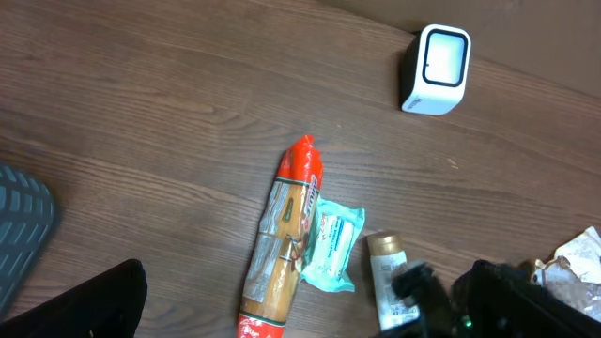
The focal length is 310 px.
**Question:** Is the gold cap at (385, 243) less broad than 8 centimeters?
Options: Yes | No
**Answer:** Yes

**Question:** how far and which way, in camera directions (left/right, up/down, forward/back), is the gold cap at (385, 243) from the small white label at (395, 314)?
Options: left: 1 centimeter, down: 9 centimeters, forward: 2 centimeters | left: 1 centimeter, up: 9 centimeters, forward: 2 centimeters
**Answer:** left: 1 centimeter, up: 9 centimeters, forward: 2 centimeters

